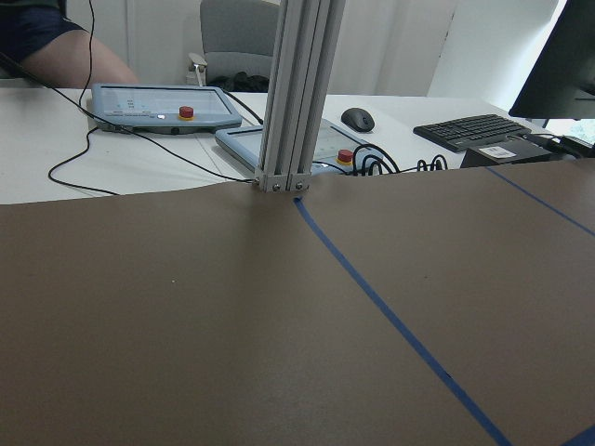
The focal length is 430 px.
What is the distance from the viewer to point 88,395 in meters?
0.282

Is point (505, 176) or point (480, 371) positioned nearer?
point (480, 371)

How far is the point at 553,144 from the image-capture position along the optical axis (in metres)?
1.097

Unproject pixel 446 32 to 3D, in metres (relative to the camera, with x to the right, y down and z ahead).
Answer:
(0.721, -0.928, 2.082)

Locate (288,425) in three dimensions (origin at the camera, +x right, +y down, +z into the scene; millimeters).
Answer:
(-6, 134, 288)

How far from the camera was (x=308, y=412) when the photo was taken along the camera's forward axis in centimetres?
29.8

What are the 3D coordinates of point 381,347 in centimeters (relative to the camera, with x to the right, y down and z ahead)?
(7.0, 10.2, 36.0)

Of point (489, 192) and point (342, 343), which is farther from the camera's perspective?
point (489, 192)

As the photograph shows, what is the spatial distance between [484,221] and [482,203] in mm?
53

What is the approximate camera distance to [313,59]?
461 mm

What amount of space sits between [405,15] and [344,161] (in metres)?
1.767

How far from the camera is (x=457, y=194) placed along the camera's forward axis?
25.06 inches

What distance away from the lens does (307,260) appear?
17.40 inches

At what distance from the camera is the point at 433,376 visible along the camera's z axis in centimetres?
34.3

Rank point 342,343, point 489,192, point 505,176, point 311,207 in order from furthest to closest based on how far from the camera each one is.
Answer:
point 505,176
point 489,192
point 311,207
point 342,343

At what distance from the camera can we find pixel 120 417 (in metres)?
0.273

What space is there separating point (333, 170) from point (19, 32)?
872 millimetres

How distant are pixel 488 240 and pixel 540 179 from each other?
290mm

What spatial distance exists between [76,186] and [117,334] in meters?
0.426

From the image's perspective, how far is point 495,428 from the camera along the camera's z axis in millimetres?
312

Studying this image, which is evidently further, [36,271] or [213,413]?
[36,271]

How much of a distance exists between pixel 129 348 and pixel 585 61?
3.470ft

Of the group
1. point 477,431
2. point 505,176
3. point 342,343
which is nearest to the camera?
point 477,431
